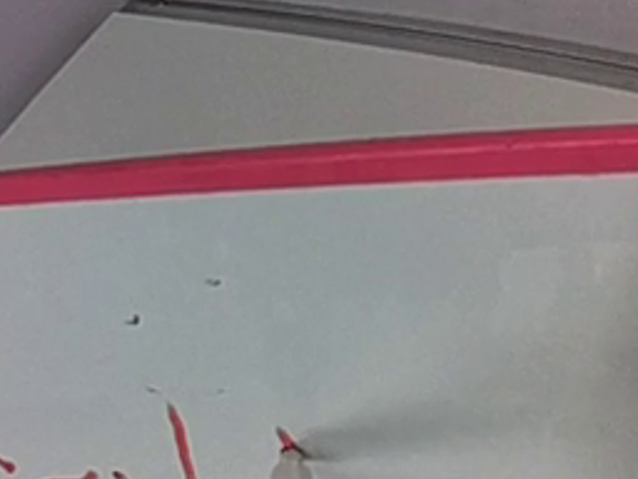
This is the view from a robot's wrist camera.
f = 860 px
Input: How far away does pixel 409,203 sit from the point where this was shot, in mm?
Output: 128 mm.
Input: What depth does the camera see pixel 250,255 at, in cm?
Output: Close to 14 cm.
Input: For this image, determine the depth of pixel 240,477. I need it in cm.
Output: I'd estimate 17 cm.
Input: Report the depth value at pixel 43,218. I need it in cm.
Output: Roughly 16 cm from the viewpoint.
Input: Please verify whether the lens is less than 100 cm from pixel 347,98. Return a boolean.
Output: True
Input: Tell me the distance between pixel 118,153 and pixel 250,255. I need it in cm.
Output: About 49 cm.
